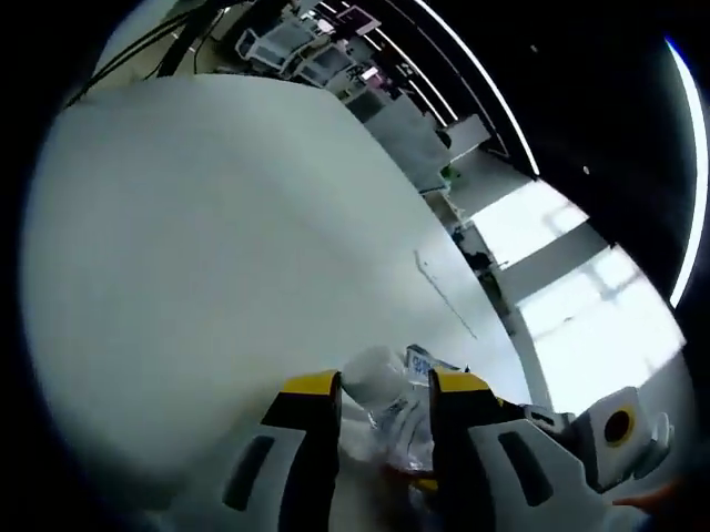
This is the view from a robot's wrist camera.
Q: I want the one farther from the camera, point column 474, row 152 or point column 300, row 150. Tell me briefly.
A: Point column 474, row 152 sits farther back.
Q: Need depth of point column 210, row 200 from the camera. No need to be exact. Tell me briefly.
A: Looks like 12 centimeters.
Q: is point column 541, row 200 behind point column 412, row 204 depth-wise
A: yes
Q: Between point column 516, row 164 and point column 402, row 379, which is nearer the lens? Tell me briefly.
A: Point column 402, row 379 is nearer.
